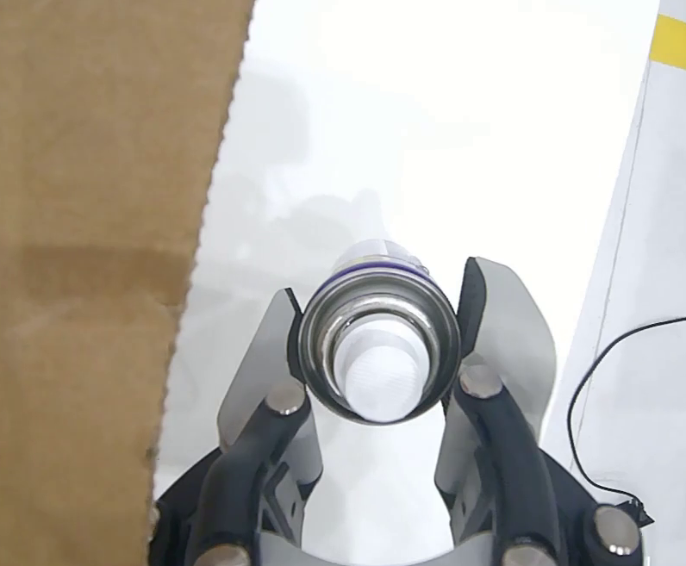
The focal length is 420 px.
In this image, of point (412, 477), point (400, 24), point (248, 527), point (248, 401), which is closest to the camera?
point (248, 527)

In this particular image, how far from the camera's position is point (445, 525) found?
0.899 ft

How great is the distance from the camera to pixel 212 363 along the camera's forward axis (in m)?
0.24

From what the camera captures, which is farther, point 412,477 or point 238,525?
point 412,477

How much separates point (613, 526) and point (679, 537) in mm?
1414

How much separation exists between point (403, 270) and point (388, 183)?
0.14m

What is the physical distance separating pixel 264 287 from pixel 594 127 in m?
0.21

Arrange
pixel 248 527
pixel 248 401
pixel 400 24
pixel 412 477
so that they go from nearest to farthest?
pixel 248 527 < pixel 248 401 < pixel 400 24 < pixel 412 477

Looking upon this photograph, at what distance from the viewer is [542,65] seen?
21.9 centimetres

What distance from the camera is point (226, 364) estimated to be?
0.24m

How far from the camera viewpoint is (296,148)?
0.732ft

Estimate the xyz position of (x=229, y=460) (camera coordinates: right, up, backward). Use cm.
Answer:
(-2.1, -3.3, -7.9)

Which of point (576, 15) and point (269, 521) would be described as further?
point (576, 15)

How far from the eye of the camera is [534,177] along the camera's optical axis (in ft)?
0.76

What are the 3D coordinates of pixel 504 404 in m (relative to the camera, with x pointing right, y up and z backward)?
(0.032, -0.025, -0.081)

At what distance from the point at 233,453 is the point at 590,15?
28.1cm

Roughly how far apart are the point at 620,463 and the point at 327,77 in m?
1.12

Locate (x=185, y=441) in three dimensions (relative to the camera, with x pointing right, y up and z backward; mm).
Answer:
(-90, -92, -253)

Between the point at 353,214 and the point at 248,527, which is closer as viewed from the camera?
the point at 248,527

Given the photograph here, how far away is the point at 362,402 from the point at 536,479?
0.124 feet

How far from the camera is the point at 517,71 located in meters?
0.22

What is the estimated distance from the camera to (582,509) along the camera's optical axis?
0.07 meters

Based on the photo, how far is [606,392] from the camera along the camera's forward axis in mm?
894
